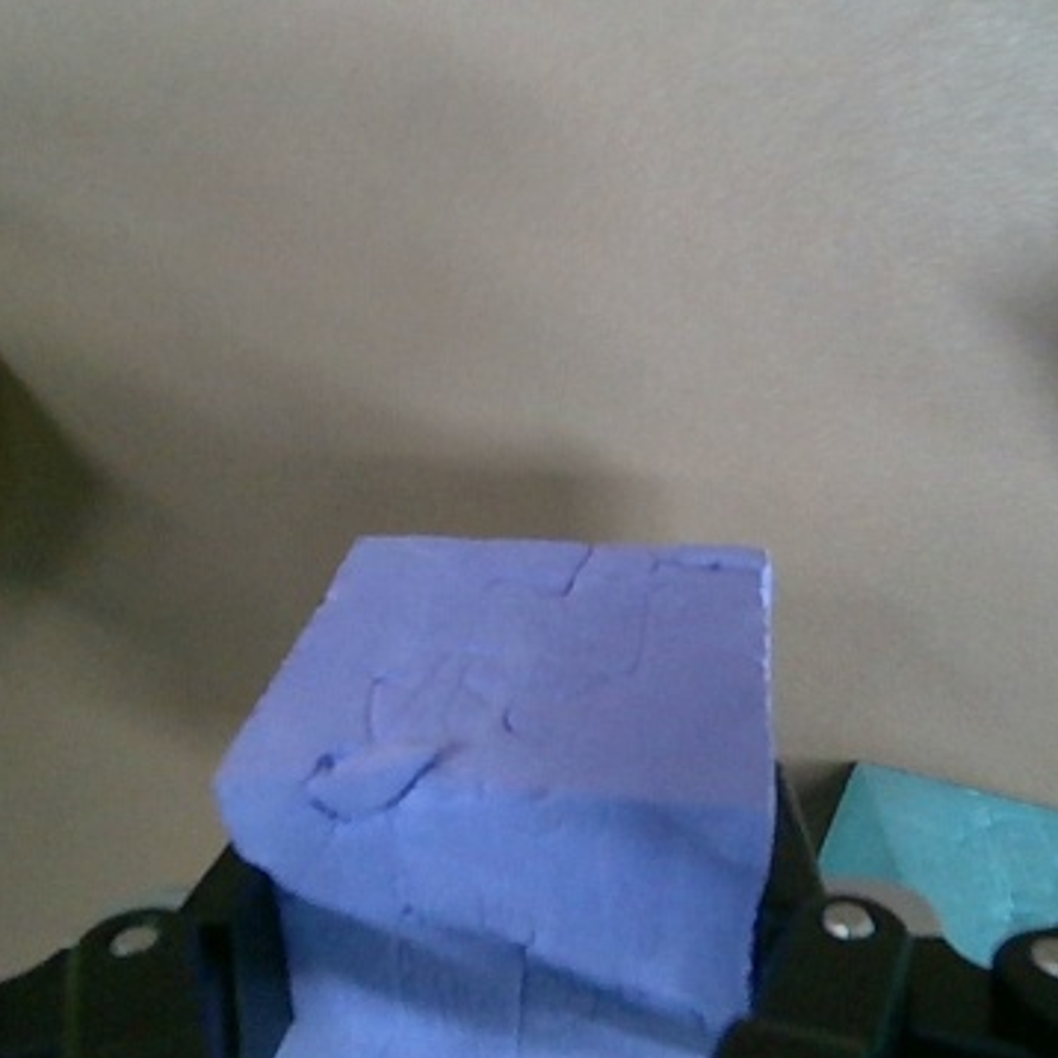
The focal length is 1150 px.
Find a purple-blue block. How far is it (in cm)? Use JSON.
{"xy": [503, 743], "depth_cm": 12.2}
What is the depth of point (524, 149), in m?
0.196
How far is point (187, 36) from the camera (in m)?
0.191
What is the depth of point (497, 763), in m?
0.118
